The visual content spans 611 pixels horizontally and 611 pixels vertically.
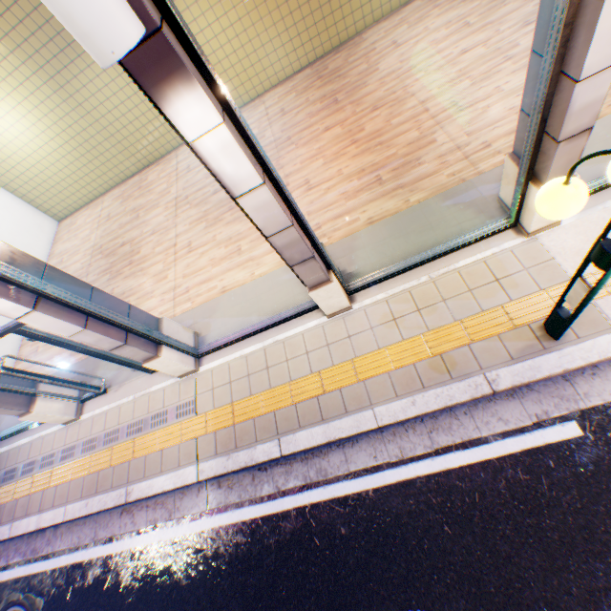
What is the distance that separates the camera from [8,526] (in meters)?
5.57

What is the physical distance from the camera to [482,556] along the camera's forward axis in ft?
10.2

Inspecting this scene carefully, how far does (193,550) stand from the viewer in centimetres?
427

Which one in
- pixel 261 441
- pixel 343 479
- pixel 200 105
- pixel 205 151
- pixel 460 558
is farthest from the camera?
pixel 261 441

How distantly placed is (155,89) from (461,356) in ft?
12.9

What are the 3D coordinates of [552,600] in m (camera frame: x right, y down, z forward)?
(2.26, 2.69, 2.79)

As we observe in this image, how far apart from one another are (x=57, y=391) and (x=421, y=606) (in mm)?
6657

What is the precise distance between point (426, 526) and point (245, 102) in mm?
10290

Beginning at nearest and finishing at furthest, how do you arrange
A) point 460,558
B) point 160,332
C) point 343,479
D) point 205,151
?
point 205,151 → point 460,558 → point 343,479 → point 160,332

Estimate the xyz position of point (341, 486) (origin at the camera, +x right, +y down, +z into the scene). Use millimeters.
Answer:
(454, 2295, 3875)

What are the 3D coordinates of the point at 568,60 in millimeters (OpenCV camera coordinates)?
(2104, -1959, 2443)

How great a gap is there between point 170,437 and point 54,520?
2.57 metres

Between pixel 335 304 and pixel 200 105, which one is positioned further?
pixel 335 304

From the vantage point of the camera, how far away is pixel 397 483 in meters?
3.65

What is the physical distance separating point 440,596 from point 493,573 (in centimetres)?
58

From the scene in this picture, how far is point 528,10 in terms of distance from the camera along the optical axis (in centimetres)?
588

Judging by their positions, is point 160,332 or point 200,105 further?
point 160,332

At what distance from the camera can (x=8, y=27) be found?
6574mm

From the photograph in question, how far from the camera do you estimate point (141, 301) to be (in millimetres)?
6867

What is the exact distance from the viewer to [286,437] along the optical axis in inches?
165

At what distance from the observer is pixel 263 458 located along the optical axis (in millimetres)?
4211

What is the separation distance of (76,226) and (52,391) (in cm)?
655

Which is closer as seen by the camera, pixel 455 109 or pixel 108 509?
pixel 108 509
